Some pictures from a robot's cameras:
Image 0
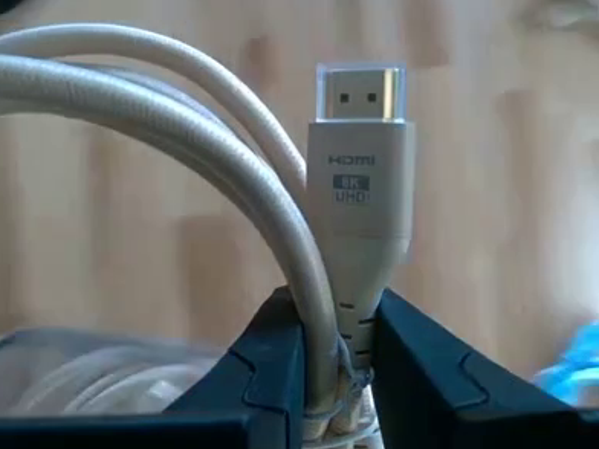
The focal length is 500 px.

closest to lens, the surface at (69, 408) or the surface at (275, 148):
surface at (275, 148)
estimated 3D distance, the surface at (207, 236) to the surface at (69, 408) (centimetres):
12.8
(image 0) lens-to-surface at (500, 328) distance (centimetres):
39.6
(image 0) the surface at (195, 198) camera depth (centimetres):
31.7
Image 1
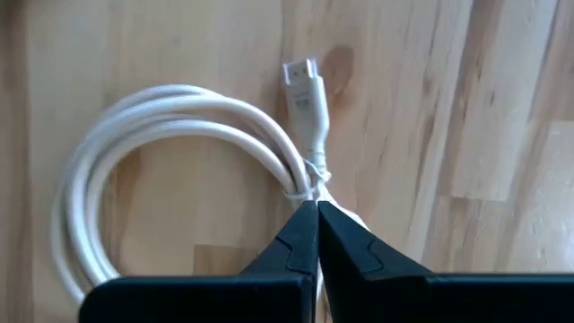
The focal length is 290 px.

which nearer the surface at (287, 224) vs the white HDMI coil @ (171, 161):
surface at (287, 224)
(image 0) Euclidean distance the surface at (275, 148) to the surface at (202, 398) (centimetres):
5.5
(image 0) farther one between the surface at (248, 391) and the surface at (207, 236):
surface at (207, 236)
